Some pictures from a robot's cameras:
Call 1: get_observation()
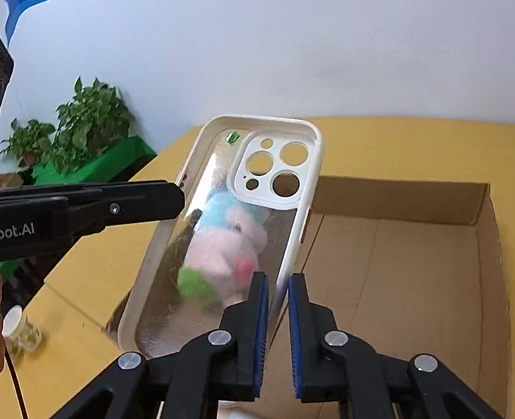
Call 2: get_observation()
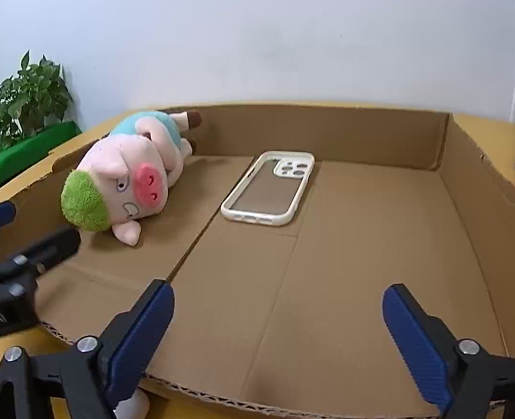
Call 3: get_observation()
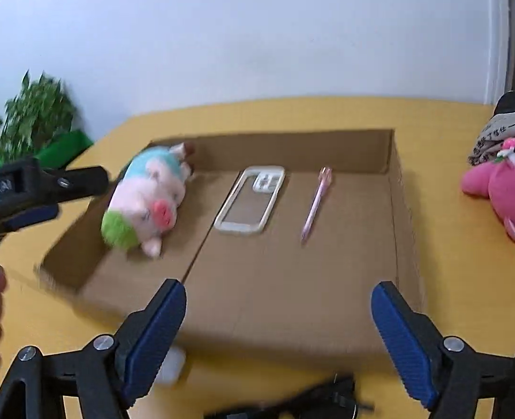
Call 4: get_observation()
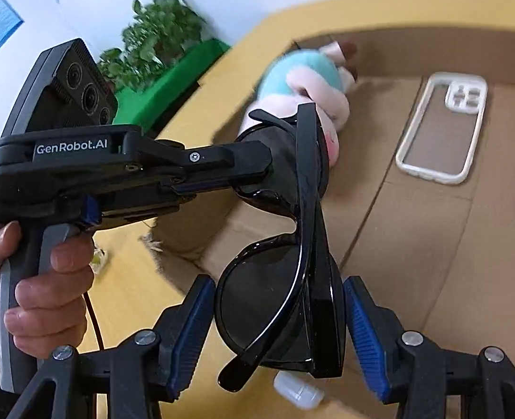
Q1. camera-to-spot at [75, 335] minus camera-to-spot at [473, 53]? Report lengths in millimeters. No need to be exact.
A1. Depth difference is -86 millimetres.

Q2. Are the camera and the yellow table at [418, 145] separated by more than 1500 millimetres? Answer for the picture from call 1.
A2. No

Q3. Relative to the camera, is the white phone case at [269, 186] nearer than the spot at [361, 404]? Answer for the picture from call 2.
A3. No

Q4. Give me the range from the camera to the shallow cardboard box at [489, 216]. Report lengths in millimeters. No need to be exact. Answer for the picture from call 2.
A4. The camera is 188 millimetres from the shallow cardboard box at [489, 216].

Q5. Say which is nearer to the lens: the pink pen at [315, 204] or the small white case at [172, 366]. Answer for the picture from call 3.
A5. The small white case is nearer.

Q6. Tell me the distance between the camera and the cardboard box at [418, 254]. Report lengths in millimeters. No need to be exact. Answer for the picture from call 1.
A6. The camera is 367 millimetres from the cardboard box at [418, 254].

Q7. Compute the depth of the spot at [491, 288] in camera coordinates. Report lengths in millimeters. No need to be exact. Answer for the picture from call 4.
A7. 155 millimetres or so.

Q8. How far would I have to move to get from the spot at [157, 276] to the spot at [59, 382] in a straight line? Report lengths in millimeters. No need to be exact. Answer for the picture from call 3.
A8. About 318 millimetres, straight-line.

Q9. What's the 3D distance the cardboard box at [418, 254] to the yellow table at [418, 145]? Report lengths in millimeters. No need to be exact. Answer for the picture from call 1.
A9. ~353 millimetres

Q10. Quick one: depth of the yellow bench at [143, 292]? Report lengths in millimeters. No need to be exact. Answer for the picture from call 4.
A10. I'd say 388 millimetres.

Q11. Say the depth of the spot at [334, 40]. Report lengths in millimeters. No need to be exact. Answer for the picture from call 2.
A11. The camera is 678 millimetres from the spot at [334, 40].

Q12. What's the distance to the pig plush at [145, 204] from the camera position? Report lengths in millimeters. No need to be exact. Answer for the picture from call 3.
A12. Maybe 363 millimetres.

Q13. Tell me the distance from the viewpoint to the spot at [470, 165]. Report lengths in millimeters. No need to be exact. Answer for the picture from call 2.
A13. Close to 232 millimetres.

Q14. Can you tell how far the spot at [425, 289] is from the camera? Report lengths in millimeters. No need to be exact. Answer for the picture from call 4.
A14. I'd estimate 187 millimetres.

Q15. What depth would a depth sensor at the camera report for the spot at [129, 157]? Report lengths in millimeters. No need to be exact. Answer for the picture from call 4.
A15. Around 102 millimetres.

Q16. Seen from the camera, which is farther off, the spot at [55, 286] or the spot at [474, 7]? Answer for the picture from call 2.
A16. Probably the spot at [474, 7].

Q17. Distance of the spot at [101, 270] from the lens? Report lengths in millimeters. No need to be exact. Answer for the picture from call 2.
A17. Approximately 235 millimetres.

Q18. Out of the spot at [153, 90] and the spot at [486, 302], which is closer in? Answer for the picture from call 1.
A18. Closer: the spot at [486, 302]

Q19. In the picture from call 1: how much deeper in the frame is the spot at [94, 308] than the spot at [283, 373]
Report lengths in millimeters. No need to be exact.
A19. That's about 159 millimetres.

